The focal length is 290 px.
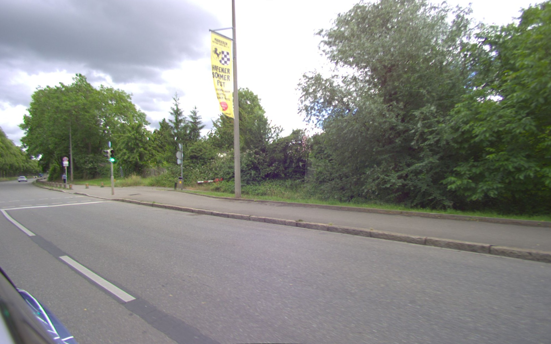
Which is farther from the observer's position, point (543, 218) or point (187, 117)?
point (187, 117)

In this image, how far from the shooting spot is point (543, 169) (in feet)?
22.9

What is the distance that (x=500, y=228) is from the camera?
632 cm

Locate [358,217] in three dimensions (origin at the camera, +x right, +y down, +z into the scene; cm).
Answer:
(255, 131, 838)

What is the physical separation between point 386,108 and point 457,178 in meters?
3.51

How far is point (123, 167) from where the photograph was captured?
4107cm

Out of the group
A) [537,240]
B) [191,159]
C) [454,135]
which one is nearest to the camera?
[537,240]

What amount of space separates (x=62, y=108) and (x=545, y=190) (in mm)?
49617

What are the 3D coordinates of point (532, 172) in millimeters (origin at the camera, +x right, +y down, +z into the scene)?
(6485, 30, 7105)

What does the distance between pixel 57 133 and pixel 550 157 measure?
59.0 meters

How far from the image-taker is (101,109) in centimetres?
4302

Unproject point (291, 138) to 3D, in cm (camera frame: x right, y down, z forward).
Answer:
(168, -258, 2342)

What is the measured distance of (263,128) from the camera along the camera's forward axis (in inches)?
972

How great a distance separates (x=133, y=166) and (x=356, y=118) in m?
36.1

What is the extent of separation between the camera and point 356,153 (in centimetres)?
1322

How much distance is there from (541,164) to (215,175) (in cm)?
2392

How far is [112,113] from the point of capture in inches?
1724

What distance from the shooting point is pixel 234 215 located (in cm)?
1002

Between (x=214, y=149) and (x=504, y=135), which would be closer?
(x=504, y=135)

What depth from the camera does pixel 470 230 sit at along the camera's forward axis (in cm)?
623

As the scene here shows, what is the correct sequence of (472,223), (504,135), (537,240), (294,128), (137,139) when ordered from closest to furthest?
(537,240)
(472,223)
(504,135)
(294,128)
(137,139)

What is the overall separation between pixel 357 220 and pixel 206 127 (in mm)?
25568

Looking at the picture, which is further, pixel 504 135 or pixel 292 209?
pixel 292 209
